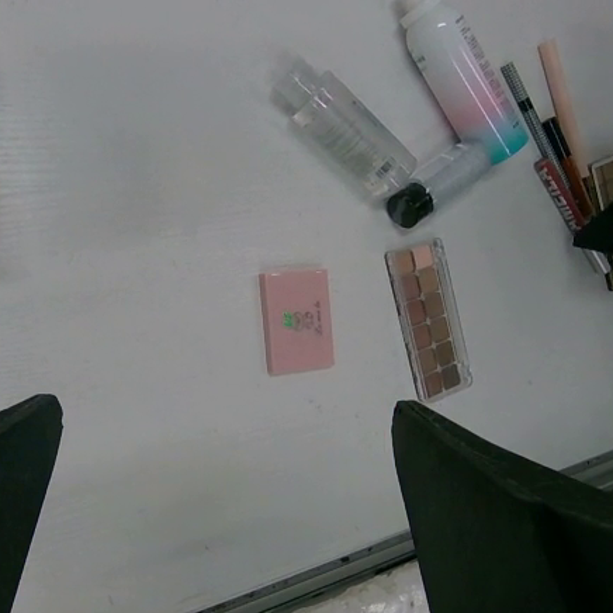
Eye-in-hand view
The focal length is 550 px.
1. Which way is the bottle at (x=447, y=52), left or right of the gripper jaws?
Right
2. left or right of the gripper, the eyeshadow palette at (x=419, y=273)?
Right
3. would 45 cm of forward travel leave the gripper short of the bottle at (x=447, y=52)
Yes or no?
No
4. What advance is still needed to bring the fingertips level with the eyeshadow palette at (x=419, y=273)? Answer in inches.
9.8 in
